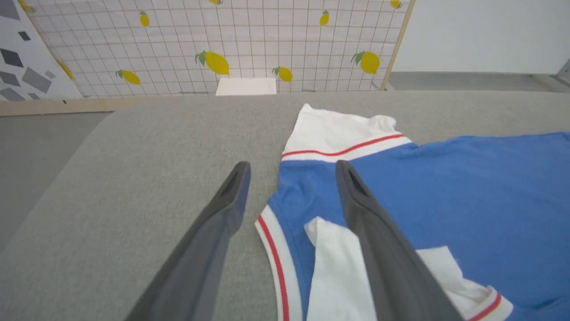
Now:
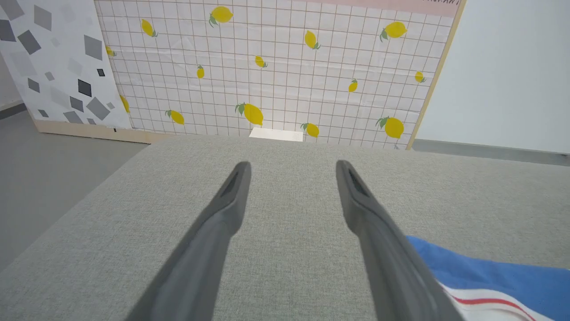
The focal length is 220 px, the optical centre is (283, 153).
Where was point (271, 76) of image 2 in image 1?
[230, 15]
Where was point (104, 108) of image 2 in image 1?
[44, 78]
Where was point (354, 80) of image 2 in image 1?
[325, 11]
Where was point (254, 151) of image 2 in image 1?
[222, 114]
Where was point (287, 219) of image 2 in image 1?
[267, 189]
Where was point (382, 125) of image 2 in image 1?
[357, 62]
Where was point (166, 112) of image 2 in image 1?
[117, 73]
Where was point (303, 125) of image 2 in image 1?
[274, 70]
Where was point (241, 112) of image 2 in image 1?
[203, 62]
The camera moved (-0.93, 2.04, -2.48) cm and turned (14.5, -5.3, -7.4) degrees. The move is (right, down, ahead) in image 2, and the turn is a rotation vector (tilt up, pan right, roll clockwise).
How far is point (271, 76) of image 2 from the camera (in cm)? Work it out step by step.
In image 1: (230, 15)
Lens distortion: small
Corrected for the turn = (230, 15) rotated by (-14.5, 5.3, 7.4) degrees = (268, 81)
Disparity in y = 81 − 76 = 5 px, too small to triangulate
Estimated depth ≈ 76.8 cm
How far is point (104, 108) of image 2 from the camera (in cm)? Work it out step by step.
In image 1: (44, 78)
Lens distortion: too large to triangulate
Estimated depth ≈ 89.1 cm
